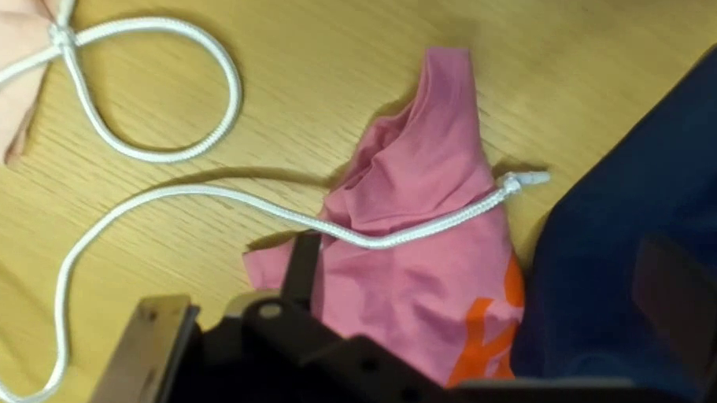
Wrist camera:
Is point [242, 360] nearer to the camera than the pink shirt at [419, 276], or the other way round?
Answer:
That's point [242, 360].
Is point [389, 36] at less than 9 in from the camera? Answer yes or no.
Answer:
no
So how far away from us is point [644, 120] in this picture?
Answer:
That's 28.0 cm.
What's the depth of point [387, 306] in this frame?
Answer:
It's roughly 30.4 cm from the lens.
